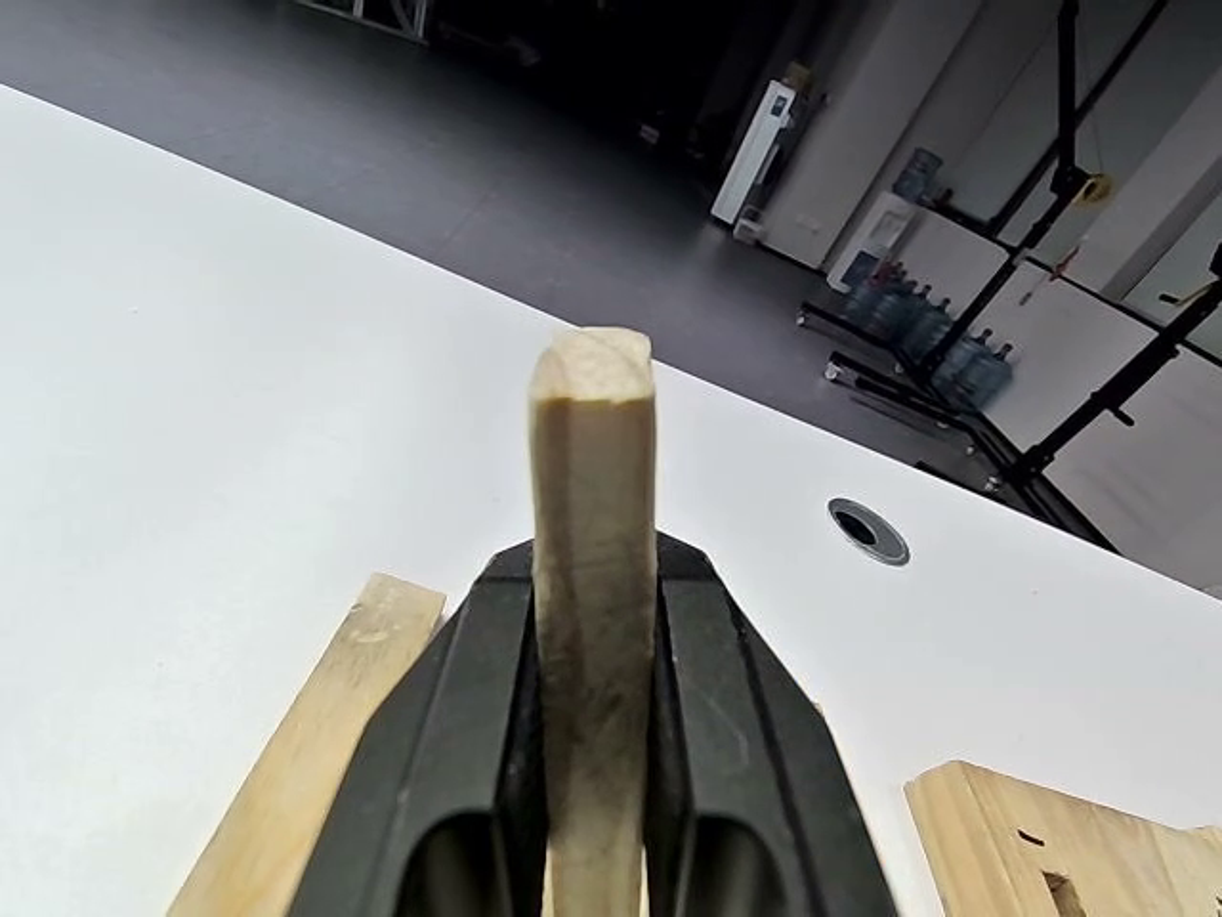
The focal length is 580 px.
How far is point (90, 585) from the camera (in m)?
0.163
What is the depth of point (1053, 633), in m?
0.374
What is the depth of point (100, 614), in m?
0.158
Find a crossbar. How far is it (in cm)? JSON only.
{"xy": [594, 440], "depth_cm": 5.7}
